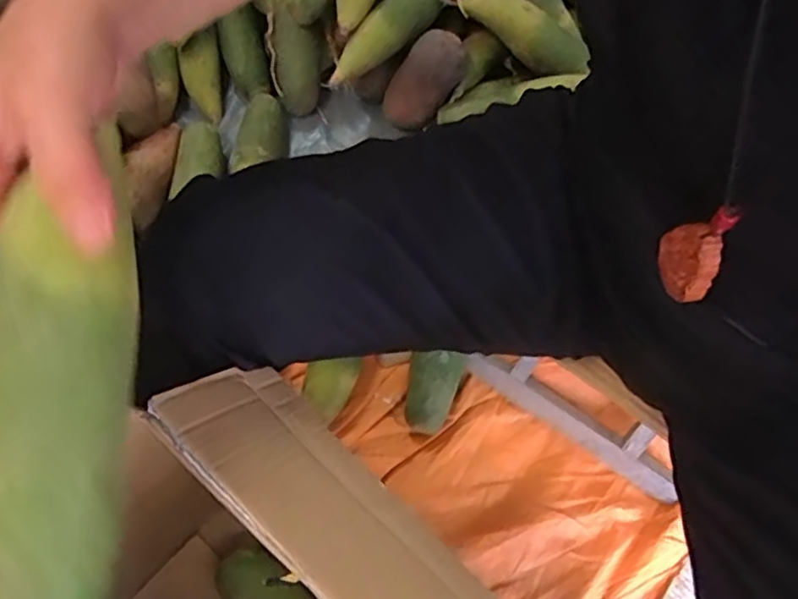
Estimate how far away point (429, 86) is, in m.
0.80
